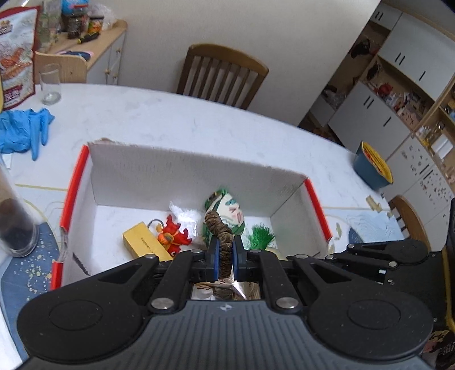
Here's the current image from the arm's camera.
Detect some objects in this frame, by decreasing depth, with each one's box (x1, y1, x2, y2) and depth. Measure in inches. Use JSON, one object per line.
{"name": "white cardboard box", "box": [310, 94, 335, 127], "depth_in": 103.7}
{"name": "clear plastic wrapper", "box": [325, 90, 346, 109], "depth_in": 95.2}
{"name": "brown wooden chair", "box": [177, 44, 269, 109], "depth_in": 40.7}
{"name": "blue basket", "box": [353, 142, 393, 191], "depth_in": 22.4}
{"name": "brown wooden chair", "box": [34, 52, 87, 84], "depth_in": 14.1}
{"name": "green tinsel brush", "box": [247, 224, 275, 250], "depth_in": 12.6}
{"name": "white cardboard box", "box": [52, 140, 331, 289], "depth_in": 9.1}
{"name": "red dragon keychain", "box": [148, 215, 192, 258], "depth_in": 9.0}
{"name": "yellow box", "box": [123, 222, 173, 261], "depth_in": 8.5}

